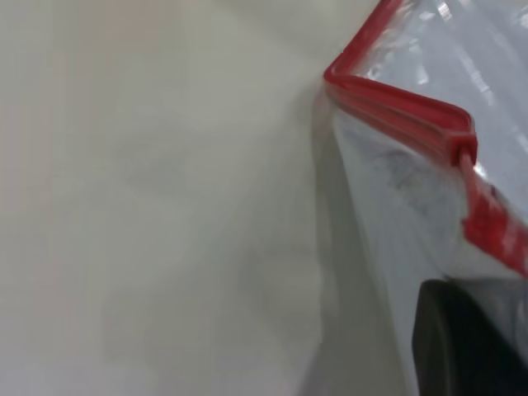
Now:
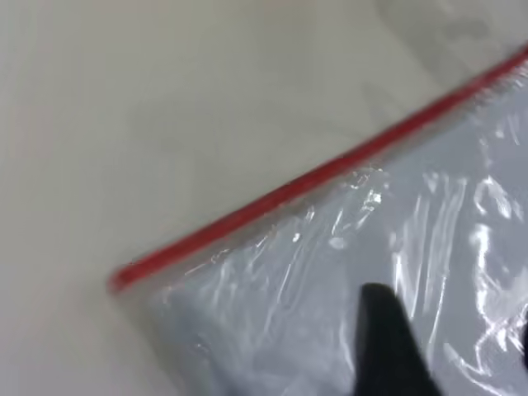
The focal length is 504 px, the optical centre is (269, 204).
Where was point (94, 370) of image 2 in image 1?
out of view
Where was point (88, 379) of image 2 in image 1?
out of view
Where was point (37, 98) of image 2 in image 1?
out of view
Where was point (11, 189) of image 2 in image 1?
out of view
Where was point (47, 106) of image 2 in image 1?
out of view
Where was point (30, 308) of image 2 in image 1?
out of view
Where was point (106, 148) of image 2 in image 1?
out of view
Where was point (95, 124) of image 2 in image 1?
out of view
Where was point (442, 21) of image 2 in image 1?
out of view
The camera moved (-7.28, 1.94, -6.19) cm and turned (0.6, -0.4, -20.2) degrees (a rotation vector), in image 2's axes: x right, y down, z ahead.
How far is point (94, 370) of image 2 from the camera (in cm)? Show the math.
In image 1: out of view, so can't triangulate
Depth ≈ 23.1 cm
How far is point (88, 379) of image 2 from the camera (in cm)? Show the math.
In image 1: out of view, so can't triangulate
Depth ≈ 22.9 cm
